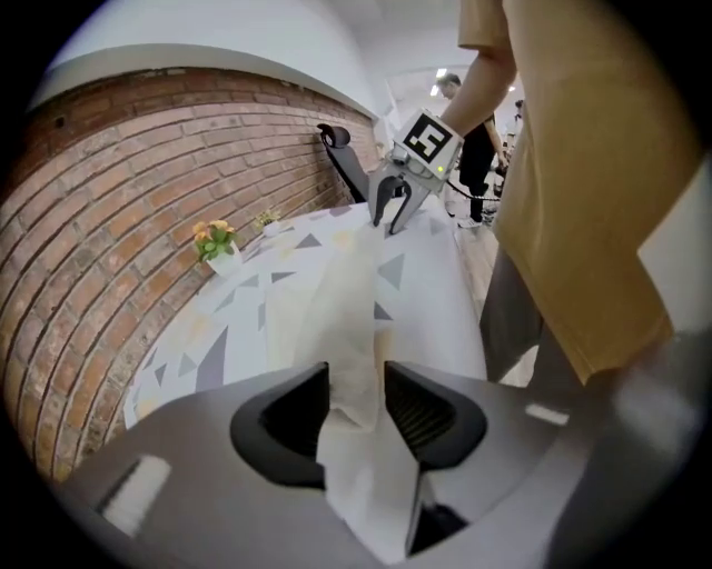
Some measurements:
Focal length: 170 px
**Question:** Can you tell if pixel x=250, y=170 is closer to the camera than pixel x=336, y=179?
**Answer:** Yes.

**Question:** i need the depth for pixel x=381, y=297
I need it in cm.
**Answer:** 19.3

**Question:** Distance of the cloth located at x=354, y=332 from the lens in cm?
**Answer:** 15.1

